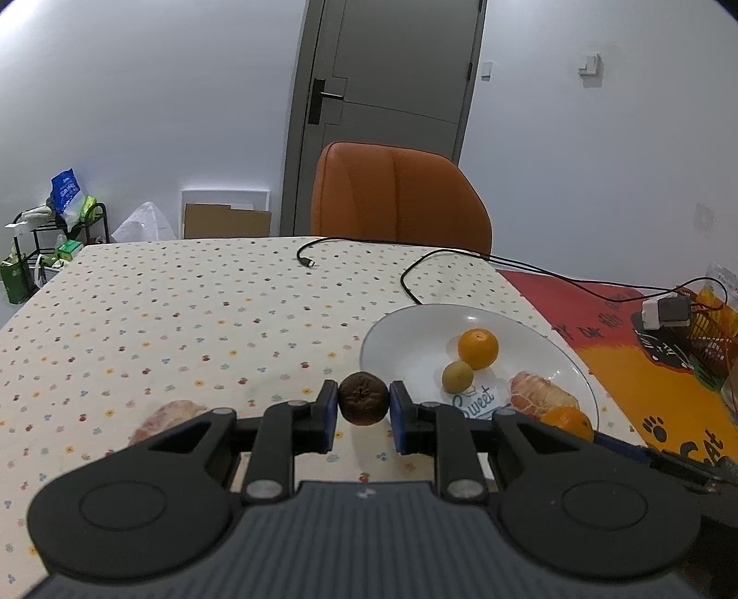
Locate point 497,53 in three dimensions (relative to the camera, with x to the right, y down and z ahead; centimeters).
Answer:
(61.9, -119.5, 119.4)

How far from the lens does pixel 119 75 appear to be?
3.406 feet

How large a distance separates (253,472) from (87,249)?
0.561 meters

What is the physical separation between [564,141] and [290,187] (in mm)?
1220

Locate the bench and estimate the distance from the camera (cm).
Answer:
(194, 314), 32.2 cm

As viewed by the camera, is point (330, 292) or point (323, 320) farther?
point (330, 292)

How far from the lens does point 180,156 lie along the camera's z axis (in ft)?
4.474

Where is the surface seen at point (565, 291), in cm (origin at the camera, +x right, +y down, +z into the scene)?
(34.9, -2.8, 53.0)

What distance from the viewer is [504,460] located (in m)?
0.078

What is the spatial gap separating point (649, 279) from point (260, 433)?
0.969 meters

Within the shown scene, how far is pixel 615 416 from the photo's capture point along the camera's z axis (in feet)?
0.875

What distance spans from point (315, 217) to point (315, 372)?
355mm

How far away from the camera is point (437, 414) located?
0.099 metres

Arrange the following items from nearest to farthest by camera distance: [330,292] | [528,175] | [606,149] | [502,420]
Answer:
[502,420], [330,292], [606,149], [528,175]

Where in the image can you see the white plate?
[401,341]

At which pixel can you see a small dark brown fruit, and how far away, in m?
(363, 404), 0.131 m

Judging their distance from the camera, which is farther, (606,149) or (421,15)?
(421,15)

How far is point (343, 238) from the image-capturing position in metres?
0.543

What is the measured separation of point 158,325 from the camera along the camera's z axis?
0.973 feet

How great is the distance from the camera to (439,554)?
0.140 feet
